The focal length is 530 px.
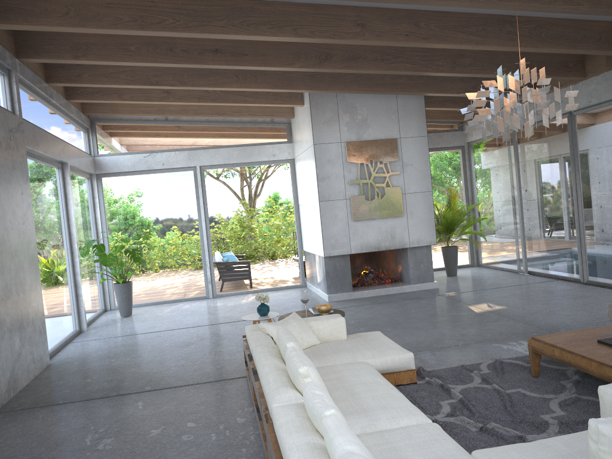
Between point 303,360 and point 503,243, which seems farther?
point 503,243

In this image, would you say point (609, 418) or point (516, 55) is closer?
point (609, 418)

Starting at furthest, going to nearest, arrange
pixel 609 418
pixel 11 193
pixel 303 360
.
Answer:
pixel 11 193
pixel 303 360
pixel 609 418

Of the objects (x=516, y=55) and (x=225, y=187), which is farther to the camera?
(x=225, y=187)

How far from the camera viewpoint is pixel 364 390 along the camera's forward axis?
3599mm

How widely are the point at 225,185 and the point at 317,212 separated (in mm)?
2503

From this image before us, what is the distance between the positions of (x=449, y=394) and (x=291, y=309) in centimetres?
466

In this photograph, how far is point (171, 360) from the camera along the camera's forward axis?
614cm

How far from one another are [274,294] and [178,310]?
1865 millimetres

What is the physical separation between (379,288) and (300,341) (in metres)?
4.68

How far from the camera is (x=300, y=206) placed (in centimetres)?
1078

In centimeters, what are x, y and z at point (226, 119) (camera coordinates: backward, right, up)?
(-1080, -161, 225)

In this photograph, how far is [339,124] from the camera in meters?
9.00

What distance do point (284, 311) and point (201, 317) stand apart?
1.39 metres

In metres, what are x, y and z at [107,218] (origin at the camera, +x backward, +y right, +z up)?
(-10.41, -3.90, 0.22)

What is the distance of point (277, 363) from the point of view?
3.72 metres

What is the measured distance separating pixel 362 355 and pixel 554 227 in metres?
6.06

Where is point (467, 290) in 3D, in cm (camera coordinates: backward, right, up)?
(-888, 271, -102)

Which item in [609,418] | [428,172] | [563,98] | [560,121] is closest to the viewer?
[609,418]

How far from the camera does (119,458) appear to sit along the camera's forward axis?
3.64 meters

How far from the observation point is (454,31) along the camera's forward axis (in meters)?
6.20

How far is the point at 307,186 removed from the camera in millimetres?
9850

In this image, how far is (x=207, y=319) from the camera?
846 cm
